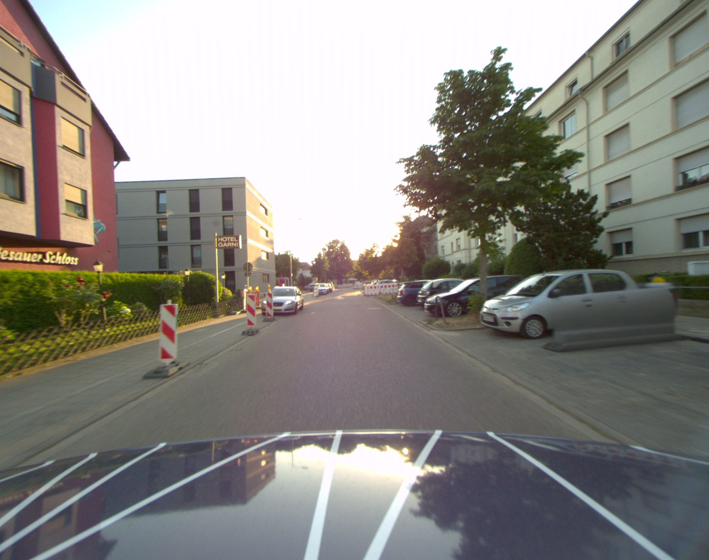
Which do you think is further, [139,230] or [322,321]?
[139,230]

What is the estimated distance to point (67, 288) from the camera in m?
8.98

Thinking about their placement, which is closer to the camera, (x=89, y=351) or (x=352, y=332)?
(x=89, y=351)

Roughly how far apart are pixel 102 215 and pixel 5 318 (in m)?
10.1

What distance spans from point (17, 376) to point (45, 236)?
9178 millimetres

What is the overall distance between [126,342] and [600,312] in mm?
11448

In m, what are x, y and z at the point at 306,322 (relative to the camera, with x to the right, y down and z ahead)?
(-2.09, 1.82, 12.35)

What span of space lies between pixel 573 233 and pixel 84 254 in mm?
26645

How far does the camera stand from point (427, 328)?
9819 mm

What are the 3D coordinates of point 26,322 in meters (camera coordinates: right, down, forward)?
(-9.43, 1.23, 7.91)

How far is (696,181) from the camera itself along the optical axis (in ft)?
48.5

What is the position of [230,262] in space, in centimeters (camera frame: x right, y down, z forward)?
(-1299, -174, 2993)

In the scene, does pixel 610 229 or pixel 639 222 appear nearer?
pixel 639 222

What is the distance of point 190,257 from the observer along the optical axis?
29.7m

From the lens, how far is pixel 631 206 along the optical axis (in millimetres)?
17631

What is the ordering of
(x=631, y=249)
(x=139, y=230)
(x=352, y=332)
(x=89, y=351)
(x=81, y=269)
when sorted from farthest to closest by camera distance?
(x=139, y=230)
(x=631, y=249)
(x=81, y=269)
(x=352, y=332)
(x=89, y=351)

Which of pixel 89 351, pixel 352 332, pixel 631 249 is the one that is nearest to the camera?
pixel 89 351

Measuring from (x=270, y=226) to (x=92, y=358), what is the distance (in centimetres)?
3446

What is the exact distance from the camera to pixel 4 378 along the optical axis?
4.90 metres

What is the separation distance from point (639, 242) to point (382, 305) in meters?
14.8

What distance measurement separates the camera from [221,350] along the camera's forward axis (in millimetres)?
7596

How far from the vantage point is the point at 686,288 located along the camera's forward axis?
30.3 ft

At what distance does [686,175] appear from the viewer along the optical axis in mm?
15527
